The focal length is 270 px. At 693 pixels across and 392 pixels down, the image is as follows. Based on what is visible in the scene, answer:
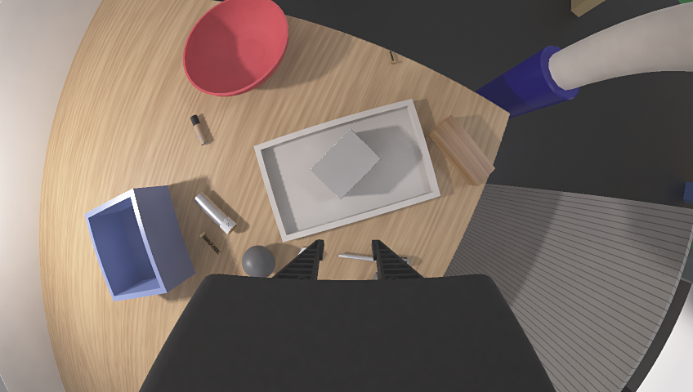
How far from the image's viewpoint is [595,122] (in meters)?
1.127

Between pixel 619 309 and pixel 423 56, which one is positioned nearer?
pixel 619 309

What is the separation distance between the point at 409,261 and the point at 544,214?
501 mm

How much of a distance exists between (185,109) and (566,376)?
770 mm

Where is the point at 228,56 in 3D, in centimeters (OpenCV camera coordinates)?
(-16.2, -19.1, 31.6)

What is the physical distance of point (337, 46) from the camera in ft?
1.043

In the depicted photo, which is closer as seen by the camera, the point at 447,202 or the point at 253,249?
the point at 253,249

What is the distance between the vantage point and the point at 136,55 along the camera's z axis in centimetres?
31.8

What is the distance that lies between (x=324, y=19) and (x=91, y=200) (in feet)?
3.951

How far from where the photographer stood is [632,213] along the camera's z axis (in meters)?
0.303

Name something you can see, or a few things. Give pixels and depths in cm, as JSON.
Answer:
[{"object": "battery", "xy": [215, 212], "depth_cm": 32.1}, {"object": "bolt", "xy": [209, 242], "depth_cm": 33.5}, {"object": "bowl", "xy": [235, 46], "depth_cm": 31.5}, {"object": "block", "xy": [345, 164], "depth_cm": 29.0}, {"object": "ball", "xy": [258, 261], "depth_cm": 30.2}, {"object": "tray", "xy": [372, 195], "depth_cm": 33.1}]

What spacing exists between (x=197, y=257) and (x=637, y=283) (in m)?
0.701

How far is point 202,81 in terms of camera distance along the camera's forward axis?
0.292m

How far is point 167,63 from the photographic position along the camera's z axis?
320 millimetres

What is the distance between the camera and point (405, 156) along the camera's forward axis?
0.326 m

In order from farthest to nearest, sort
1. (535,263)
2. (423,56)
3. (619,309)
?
1. (423,56)
2. (535,263)
3. (619,309)

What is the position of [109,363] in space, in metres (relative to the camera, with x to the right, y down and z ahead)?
(-0.546, 0.386, 0.374)

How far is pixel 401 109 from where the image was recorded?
0.321 metres
